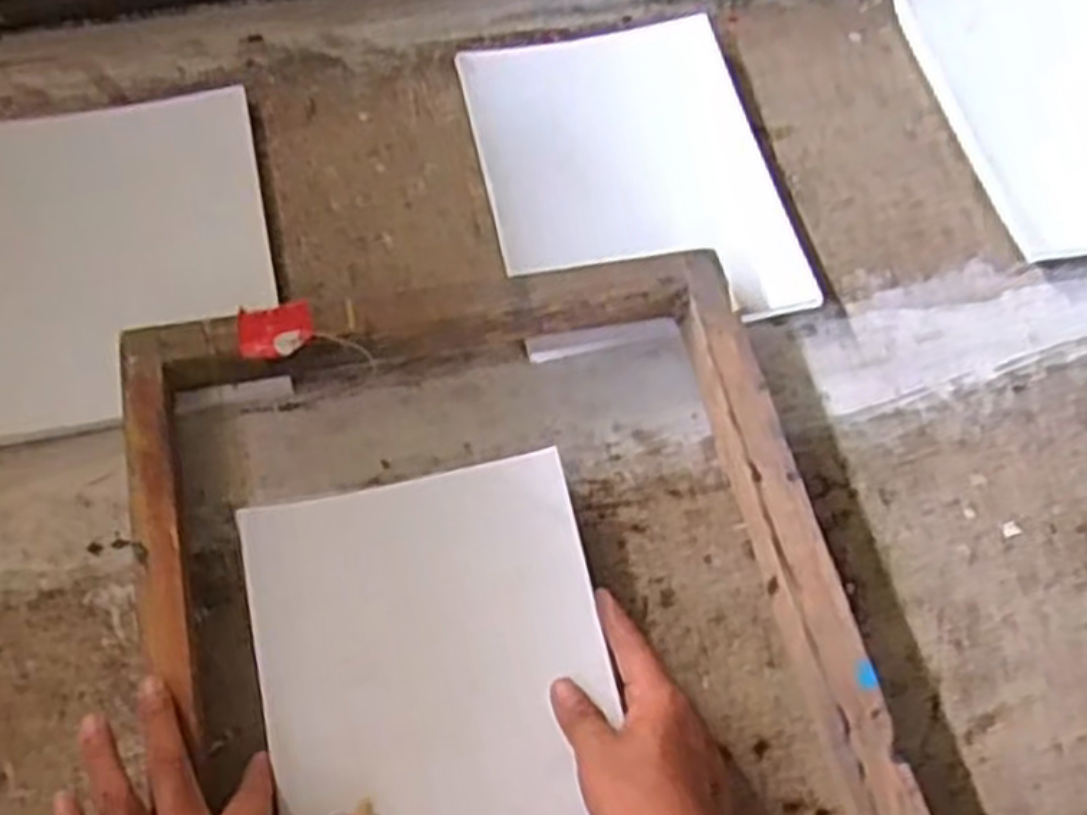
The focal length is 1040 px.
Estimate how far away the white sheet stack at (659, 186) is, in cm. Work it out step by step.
Opposite edges: (675, 18), (749, 321)
Actual size ≈ 23.4 cm
Size in pixels = sqrt((749 - 675)^2 + (321 - 18)^2) = 312 px
Depth = focal length * actual size / size in pixels = 1040 * 23.4 / 312 = 78.0 cm
